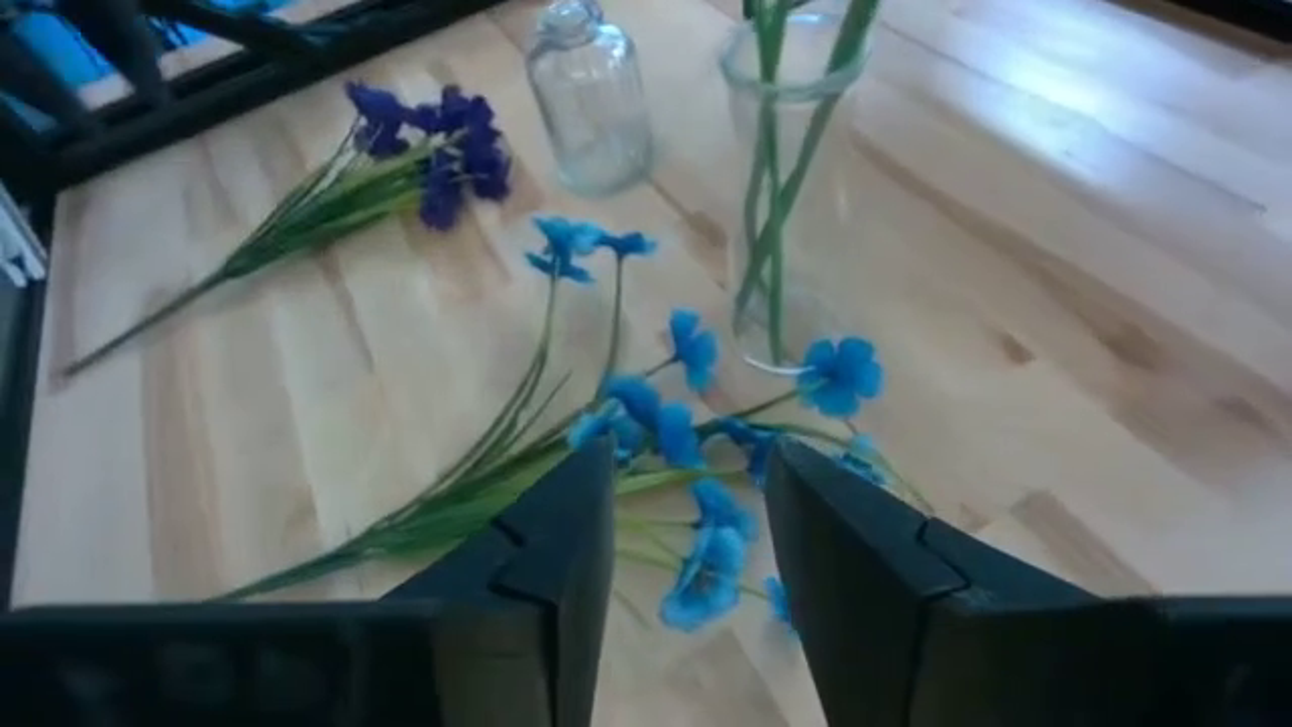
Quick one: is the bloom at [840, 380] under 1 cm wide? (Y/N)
N

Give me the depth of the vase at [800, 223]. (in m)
0.255

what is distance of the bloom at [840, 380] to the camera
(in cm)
28.2

